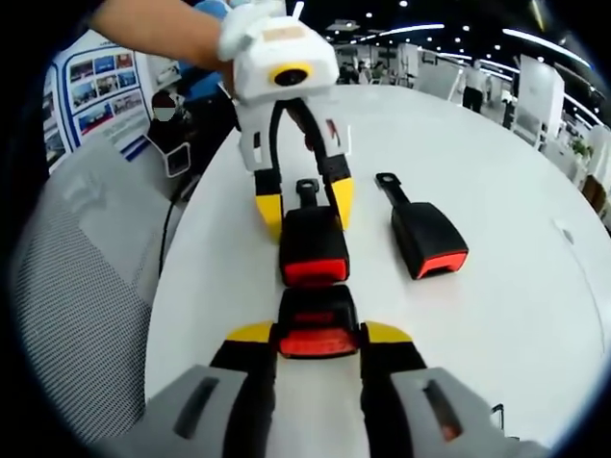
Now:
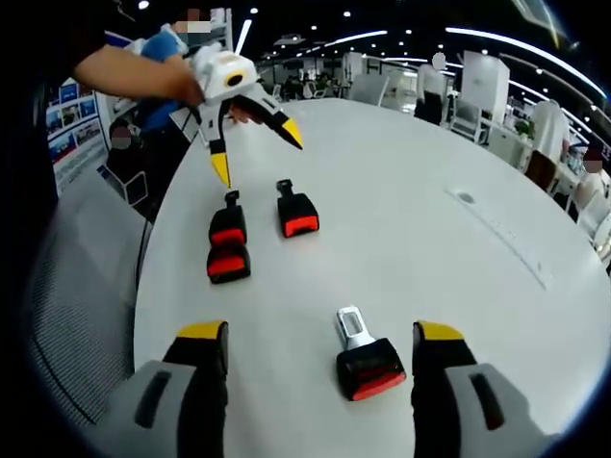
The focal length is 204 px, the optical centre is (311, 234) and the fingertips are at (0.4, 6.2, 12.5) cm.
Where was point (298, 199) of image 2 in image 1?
[433, 218]
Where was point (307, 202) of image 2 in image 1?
[451, 228]
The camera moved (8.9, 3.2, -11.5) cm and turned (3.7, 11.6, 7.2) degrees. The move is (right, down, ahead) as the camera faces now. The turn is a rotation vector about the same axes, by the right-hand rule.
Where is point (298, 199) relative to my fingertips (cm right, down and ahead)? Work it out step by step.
Same point in image 1: (433, 218)
Lens distortion: too large to triangulate
Depth by eye ≈ 29.2 cm
Right of the camera = (x - centre x) · depth / focal length = (298 - 311) · 29.2 / 204 = -1.9 cm
Down from the camera = (y - centre y) · depth / focal length = (199 - 234) · 29.2 / 204 = -5.0 cm
Offset = (right, down, depth) - fingertips = (-1.9, -5.0, 29.2) - (0.4, 6.2, 12.5) = (-2.3, -11.2, 16.7) cm
Would the fingertips close on that exact spot? no
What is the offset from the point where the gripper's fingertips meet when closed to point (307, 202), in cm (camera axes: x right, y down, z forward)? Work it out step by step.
Same point in image 1: (451, 228)
Lens distortion: too large to triangulate
Depth by eye ≈ 28.1 cm
Right of the camera = (x - centre x) · depth / focal length = (307 - 311) · 28.1 / 204 = -0.6 cm
Down from the camera = (y - centre y) · depth / focal length = (202 - 234) · 28.1 / 204 = -4.4 cm
Offset = (right, down, depth) - fingertips = (-0.6, -4.4, 28.1) - (0.4, 6.2, 12.5) = (-1.0, -10.6, 15.6) cm
Would the fingertips close on that exact spot? no
